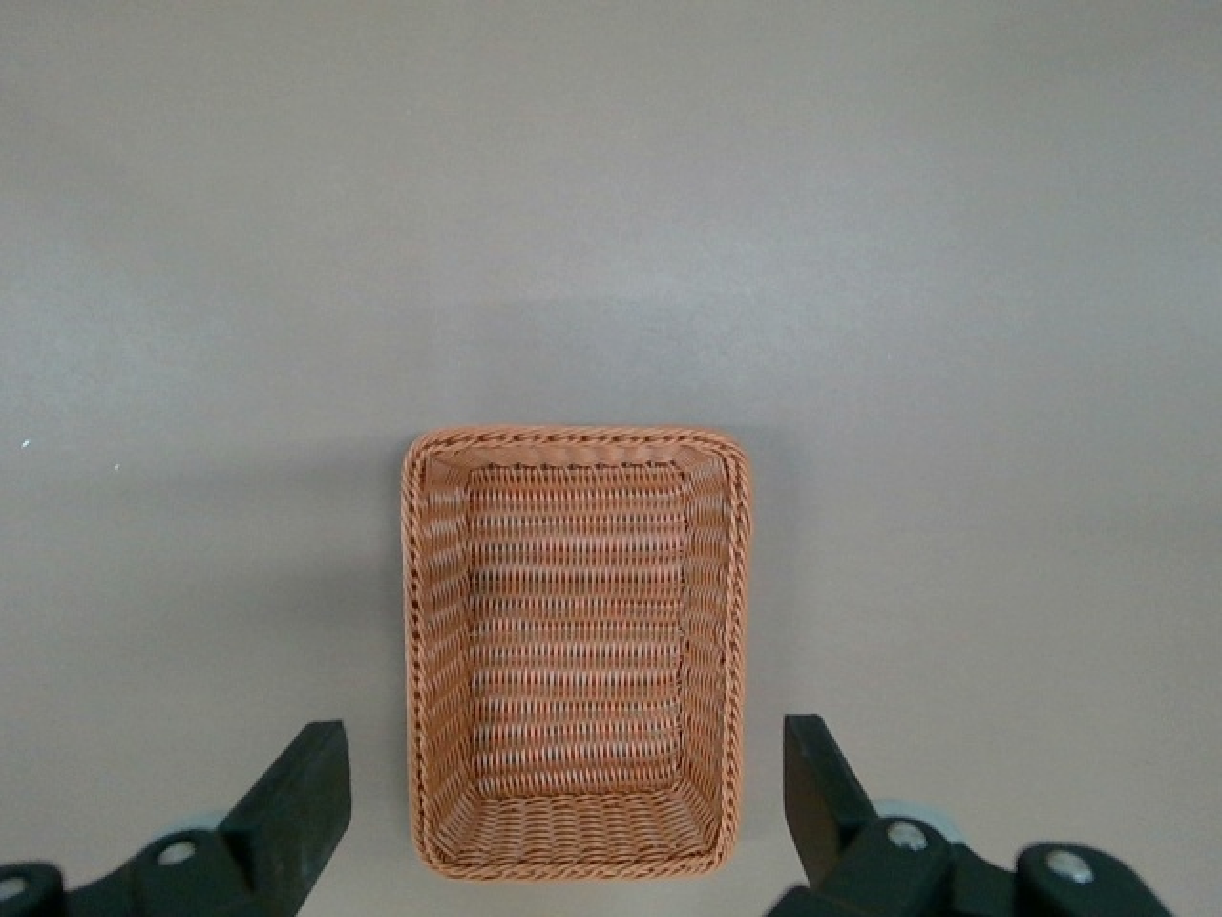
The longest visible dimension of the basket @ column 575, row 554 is thirty-three centimetres.
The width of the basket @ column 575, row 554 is twenty-four centimetres.
